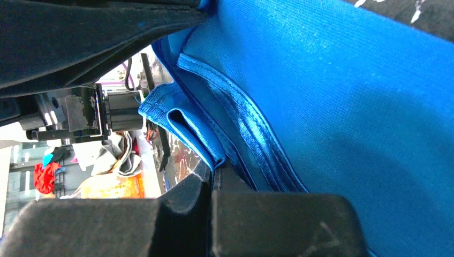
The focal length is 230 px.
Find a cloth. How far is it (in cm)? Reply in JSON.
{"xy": [43, 175], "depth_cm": 192.0}
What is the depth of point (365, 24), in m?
0.063
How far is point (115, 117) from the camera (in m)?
0.334
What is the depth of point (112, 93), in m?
0.338
